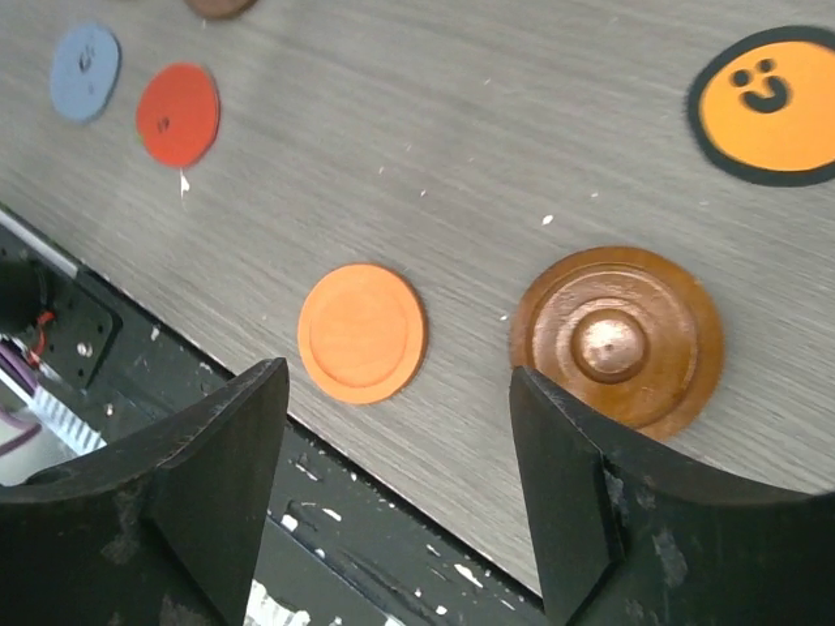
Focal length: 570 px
Query: Estimate the camera's range to the ringed brown coaster at (615, 329). Report lengths in cm. Round it. Leave out the unit.
Result: 30
Query: Estimate how far the ringed brown coaster at (615, 329) sits to the left or right of the gripper tips. Report lengths in cm. Round it. Leave out the unit. Count right as positive.
Result: +12
Query: How far should the hand move laterally to line up with the black-and-orange coaster at (791, 94)? Report lengths in cm. Round it. Leave out the unit. Use signs: + is right.
Result: +20
Query: How far is it, along the gripper's heading, from the fingertips to the orange coaster at (362, 320)? Report lengths in cm. Round it. Leave out the unit.
Result: 15
Query: which way to nudge the arm for the orange coaster at (362, 320), left or right
Result: left
